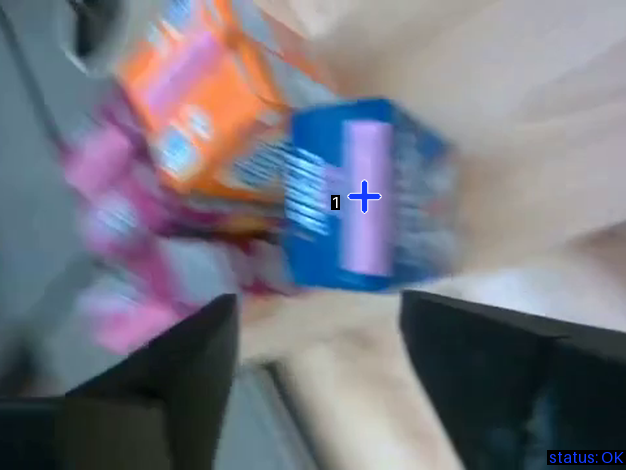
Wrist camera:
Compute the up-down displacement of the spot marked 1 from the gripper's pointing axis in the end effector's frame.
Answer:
up 14 mm
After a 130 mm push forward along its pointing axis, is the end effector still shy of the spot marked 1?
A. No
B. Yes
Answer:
A. No
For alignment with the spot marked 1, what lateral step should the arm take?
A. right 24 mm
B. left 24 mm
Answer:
A. right 24 mm
